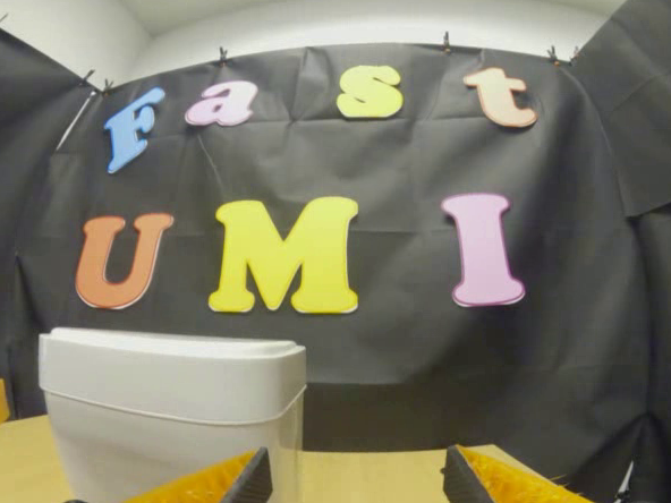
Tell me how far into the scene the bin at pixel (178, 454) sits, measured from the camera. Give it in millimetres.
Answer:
Approximately 190 millimetres.
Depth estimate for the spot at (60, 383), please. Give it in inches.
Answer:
The depth is 8.0 inches.
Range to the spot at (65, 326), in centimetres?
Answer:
81.5 centimetres.
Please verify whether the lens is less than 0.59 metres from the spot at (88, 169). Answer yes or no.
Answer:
No.
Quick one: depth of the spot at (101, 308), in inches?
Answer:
Depth: 32.8 inches.
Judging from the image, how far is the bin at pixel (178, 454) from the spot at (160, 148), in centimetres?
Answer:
About 102.8 centimetres.
